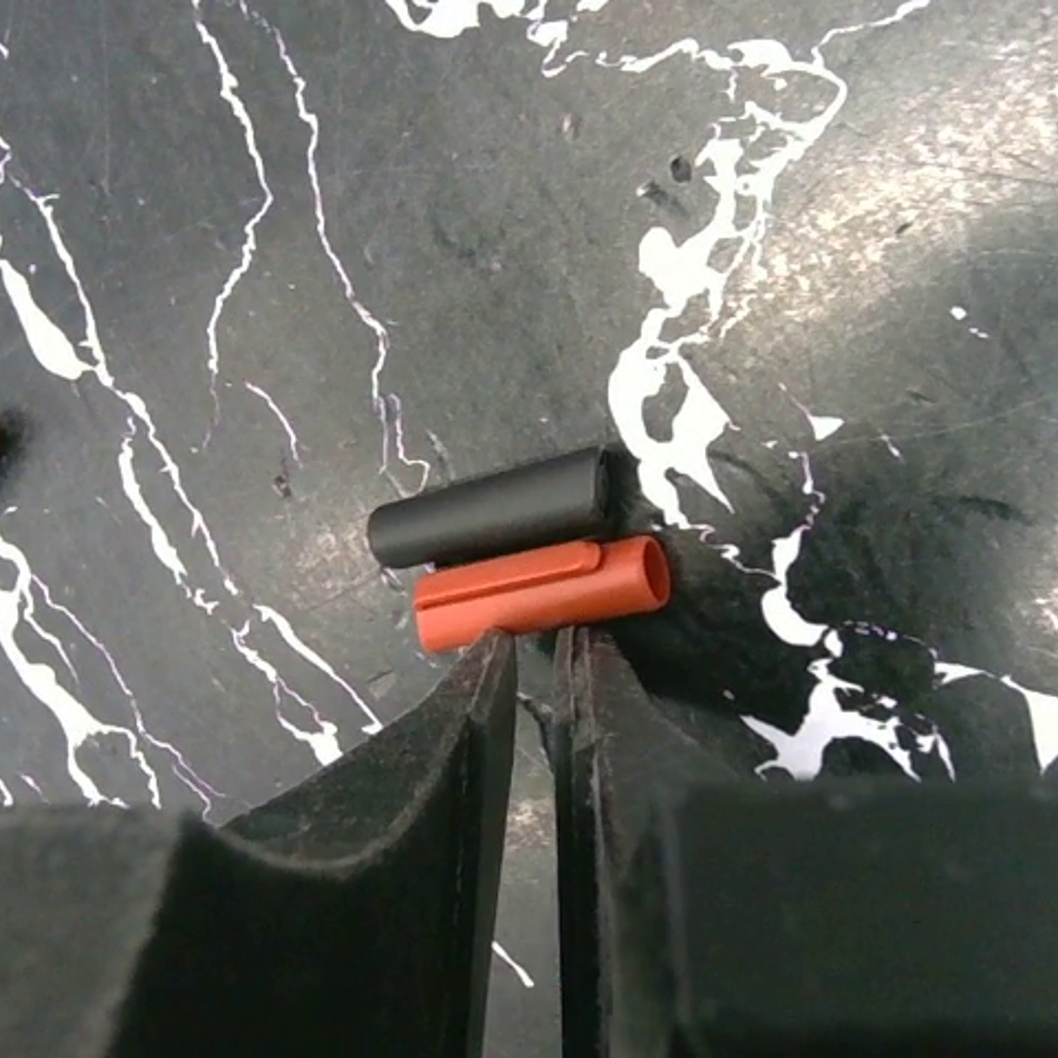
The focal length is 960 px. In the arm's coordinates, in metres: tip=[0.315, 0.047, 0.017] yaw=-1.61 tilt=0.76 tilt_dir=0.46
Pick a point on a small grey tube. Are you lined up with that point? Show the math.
Small grey tube: at (536, 505)
Where the gripper would land if lowered straight down: (548, 639)
Error right in the image ~ 0.002 m
Error up in the image ~ 0.023 m
Image right, in the arm's axes = (cos(yaw), sin(yaw)) = (cos(-1.61), sin(-1.61)) = (-0.039, -0.999)
Image up, in the arm's axes = (-sin(yaw), cos(yaw)) = (0.999, -0.039)
Move = error right * image right + error up * image up = 0.002 * (-0.039, -0.999) + 0.023 * (0.999, -0.039) = (0.023, -0.003) m
New position = tip + move = (0.315, 0.047) + (0.023, -0.003) = (0.338, 0.044) m
Length of the move = sqrt(0.023**2 + (-0.003)**2) = 0.023 m
Lined up (within 0.02 m)? 0.023 >= 0.02, so no
